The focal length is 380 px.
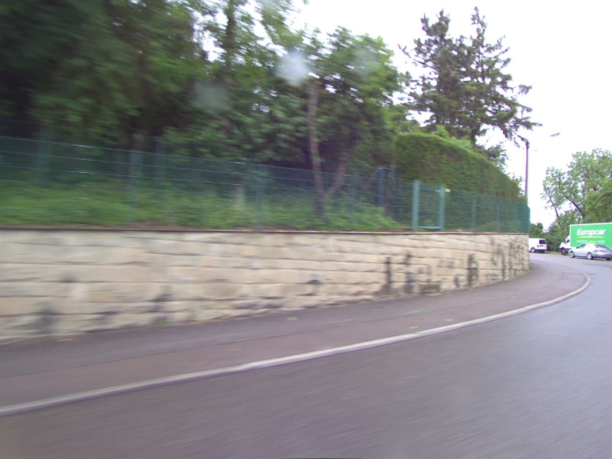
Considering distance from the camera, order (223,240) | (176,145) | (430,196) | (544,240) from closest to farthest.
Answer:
(223,240) < (176,145) < (430,196) < (544,240)

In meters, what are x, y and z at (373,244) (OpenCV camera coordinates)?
(1.66, 0.35, 9.10)

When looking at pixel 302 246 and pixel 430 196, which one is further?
pixel 430 196

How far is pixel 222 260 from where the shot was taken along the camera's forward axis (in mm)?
7166

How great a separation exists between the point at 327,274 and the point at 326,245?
628 millimetres

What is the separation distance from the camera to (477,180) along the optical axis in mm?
13348

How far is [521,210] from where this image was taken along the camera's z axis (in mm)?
16317

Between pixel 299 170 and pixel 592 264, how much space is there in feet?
63.9

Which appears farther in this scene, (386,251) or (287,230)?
(386,251)

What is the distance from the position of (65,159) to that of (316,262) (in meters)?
5.54

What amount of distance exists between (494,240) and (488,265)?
3.49 ft

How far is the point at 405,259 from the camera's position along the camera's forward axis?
32.1 ft

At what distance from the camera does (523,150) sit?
83.2ft

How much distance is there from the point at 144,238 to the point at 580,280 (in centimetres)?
1447

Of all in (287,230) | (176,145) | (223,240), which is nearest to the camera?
(223,240)

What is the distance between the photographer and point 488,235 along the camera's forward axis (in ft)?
42.5

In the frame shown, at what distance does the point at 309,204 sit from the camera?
951cm

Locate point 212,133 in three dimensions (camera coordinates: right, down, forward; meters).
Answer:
(-2.10, -2.08, 8.64)

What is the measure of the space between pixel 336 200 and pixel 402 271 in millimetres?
2694

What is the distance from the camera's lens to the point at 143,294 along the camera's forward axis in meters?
6.48

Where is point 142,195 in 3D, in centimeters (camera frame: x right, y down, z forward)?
(-327, -66, 777)

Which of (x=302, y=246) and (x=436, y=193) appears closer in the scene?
(x=302, y=246)

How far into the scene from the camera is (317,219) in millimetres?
8706
